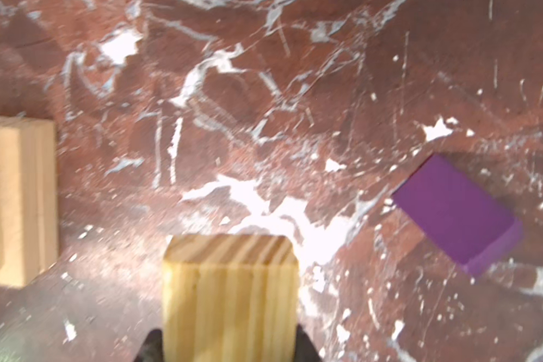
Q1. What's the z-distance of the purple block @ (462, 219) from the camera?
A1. 16 centimetres or so.

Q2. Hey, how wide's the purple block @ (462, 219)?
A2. The purple block @ (462, 219): about 3 centimetres.

